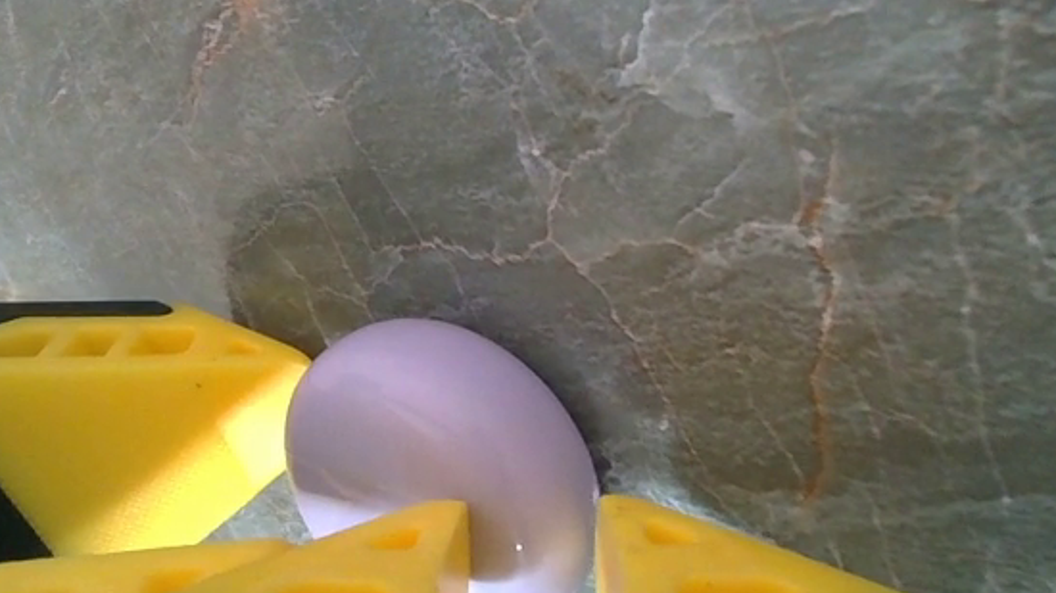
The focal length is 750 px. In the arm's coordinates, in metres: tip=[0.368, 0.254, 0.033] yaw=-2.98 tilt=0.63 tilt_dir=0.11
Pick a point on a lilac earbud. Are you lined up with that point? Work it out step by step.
Lilac earbud: pixel (415, 411)
Going straight down, the gripper lands at: (534, 529)
Error right in the image ≈ -0.015 m
Error up in the image ≈ 0.015 m
Image right, in the arm's axes = (cos(yaw), sin(yaw)) = (cos(-2.98), sin(-2.98)) = (-0.987, -0.161)
Image up, in the arm's axes = (-sin(yaw), cos(yaw)) = (0.161, -0.987)
Move = error right × image right + error up × image up = -0.015 × (-0.987, -0.161) + 0.015 × (0.161, -0.987) = (0.017, -0.012) m
New position = tip + move = (0.368, 0.254) + (0.017, -0.012) = (0.385, 0.242) m
Distance to move = √(0.017² + (-0.012)²) = 0.021 m
Lined up (within 0.02 m)? 0.021 ≥ 0.02, so no
